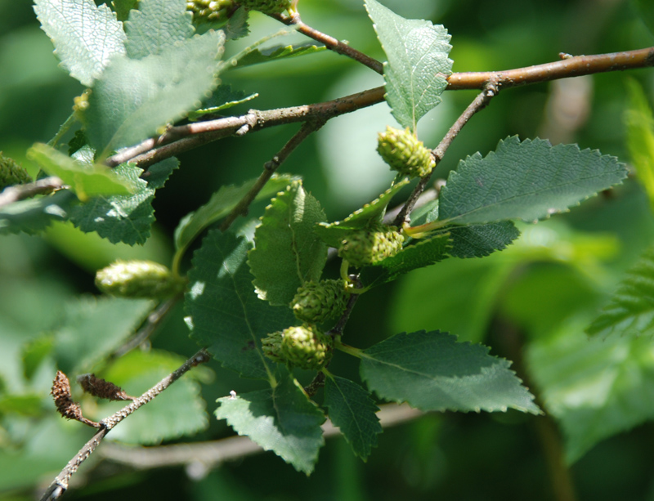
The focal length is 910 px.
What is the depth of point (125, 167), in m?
0.161
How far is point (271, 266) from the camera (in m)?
0.163
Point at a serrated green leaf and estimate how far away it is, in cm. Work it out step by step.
Location: (526, 181)
Edges: (441, 196), (624, 165)
Size in the image = √((624 − 441)² + (196 − 165)²) = 186 px
Real size ≈ 3.3 cm
Distance = focal length × real size / size in the image = 910 × 3.3 / 186 = 16.1 cm
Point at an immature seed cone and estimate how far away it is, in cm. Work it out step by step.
Location: (138, 279)
Edges: (96, 276), (183, 284)
Size in the image = √((183 − 96)² + (284 − 276)²) = 87 px
Real size ≈ 1.8 cm
Distance = focal length × real size / size in the image = 910 × 1.8 / 87 = 18.8 cm
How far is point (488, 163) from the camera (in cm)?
16.6
